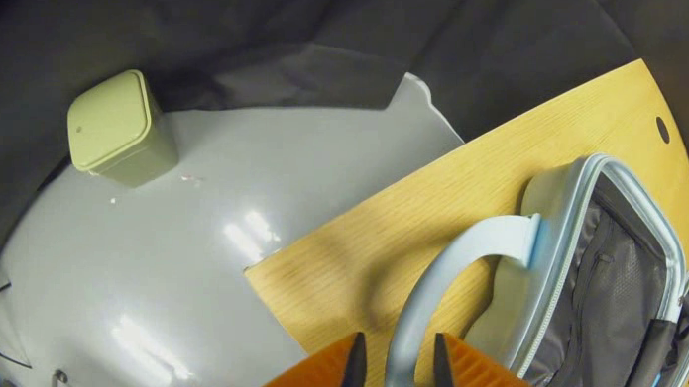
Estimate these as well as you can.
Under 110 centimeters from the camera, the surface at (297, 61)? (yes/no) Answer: yes
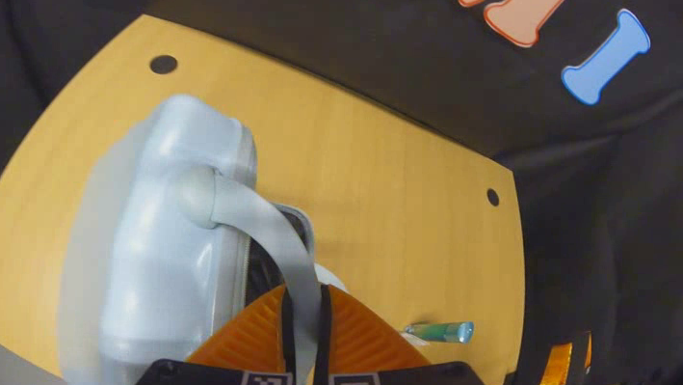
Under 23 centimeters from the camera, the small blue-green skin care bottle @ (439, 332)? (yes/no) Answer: no
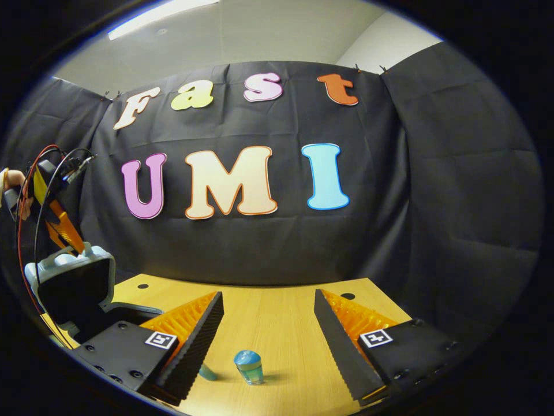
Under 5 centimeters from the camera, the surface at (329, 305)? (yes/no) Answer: no
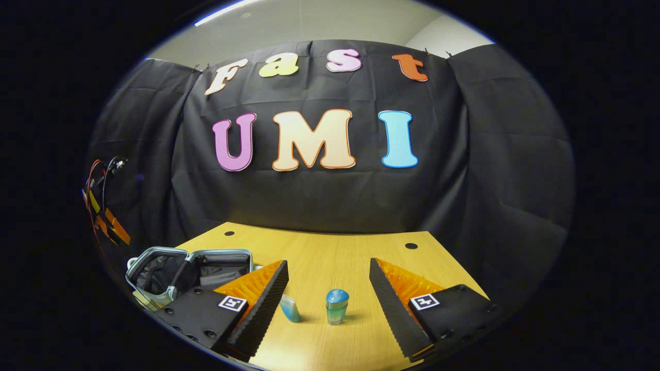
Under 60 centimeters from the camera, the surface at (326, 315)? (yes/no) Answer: yes
